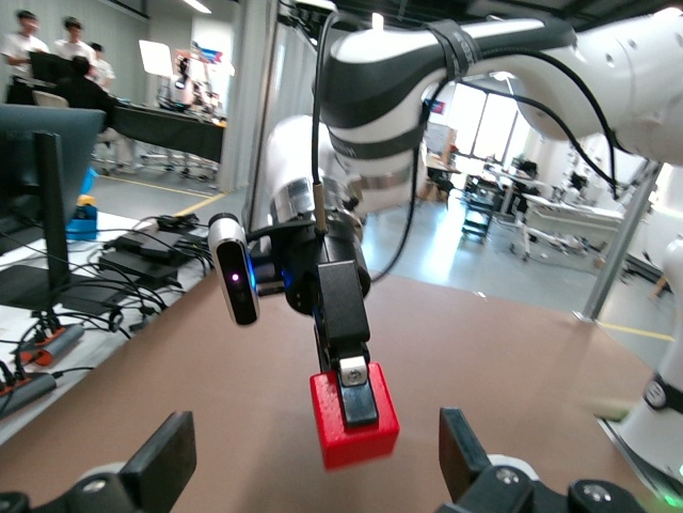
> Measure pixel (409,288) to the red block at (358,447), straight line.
108.7 cm
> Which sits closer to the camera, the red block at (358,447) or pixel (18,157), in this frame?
the red block at (358,447)
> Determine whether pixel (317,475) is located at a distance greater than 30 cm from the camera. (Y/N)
Y
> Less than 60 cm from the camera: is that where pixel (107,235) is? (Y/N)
N
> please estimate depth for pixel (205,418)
63.6 cm
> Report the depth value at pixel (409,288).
137.0 cm
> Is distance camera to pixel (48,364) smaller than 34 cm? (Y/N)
N
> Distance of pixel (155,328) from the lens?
84.7 cm
